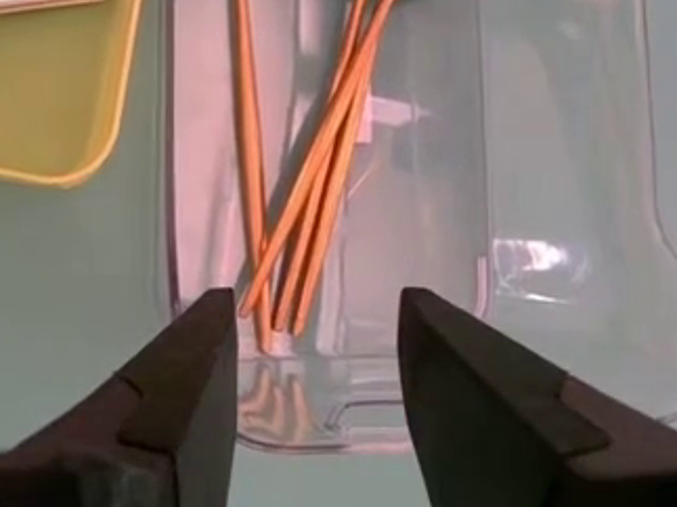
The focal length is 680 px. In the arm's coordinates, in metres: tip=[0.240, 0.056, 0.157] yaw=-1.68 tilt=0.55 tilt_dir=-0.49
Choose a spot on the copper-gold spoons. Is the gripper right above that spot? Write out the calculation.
Copper-gold spoons: pixel (330, 89)
Spot straight below the gripper: (185, 320)
Gap right in the picture ≈ 0.061 m
Gap up in the picture ≈ 0.097 m
Picture right, in the arm's axes = (cos(yaw), sin(yaw)) = (cos(-1.68), sin(-1.68)) = (-0.109, -0.994)
Picture up, in the arm's axes = (-sin(yaw), cos(yaw)) = (0.994, -0.109)
Move = gap right × picture right + gap up × picture up = 0.061 × (-0.109, -0.994) + 0.097 × (0.994, -0.109) = (0.090, -0.071) m
New position = tip + move = (0.240, 0.056) + (0.090, -0.071) = (0.330, -0.015) m
Length of the move = √(0.090² + (-0.071)²) = 0.115 m
Lined up (within 0.02 m)? 0.115 ≥ 0.02, so no
